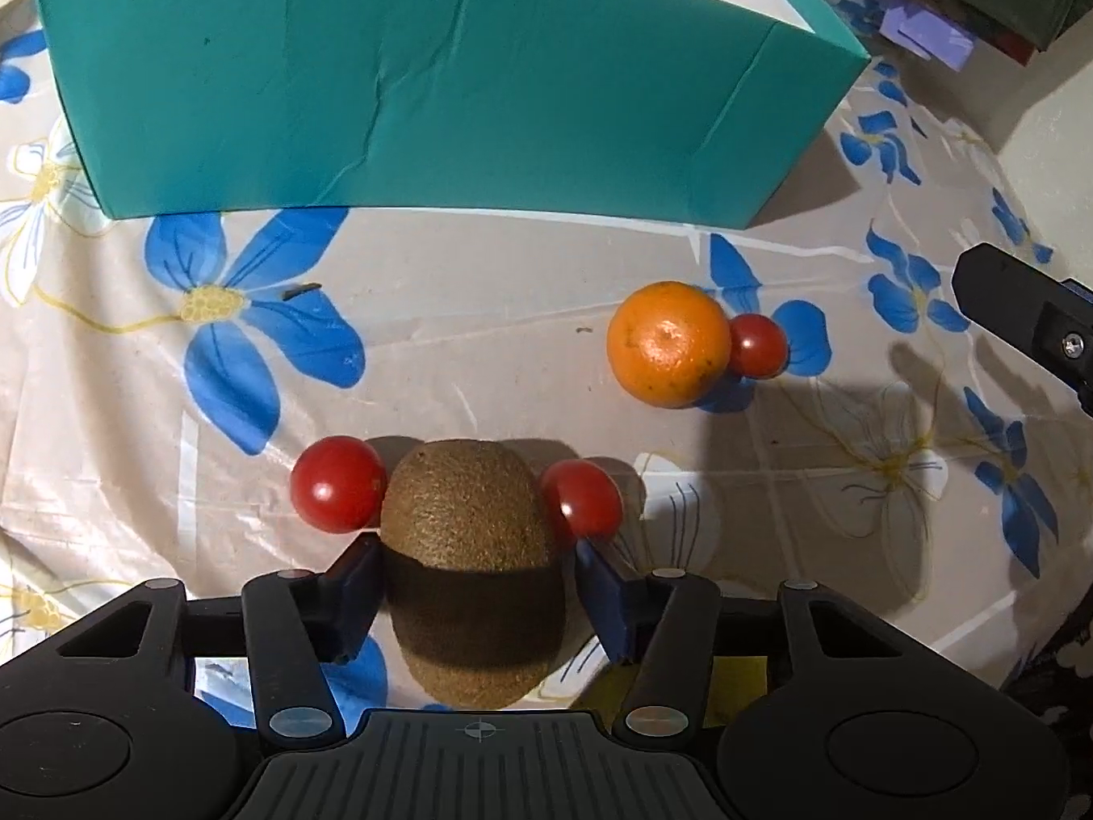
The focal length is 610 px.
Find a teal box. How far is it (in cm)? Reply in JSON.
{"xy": [563, 40], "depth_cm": 15.8}
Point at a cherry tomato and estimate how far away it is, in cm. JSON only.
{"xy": [339, 474], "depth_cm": 15.4}
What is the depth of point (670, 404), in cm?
19.4
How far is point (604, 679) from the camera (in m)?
0.17
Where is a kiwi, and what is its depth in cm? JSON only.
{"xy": [474, 573], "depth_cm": 12.6}
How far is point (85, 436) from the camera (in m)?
0.16
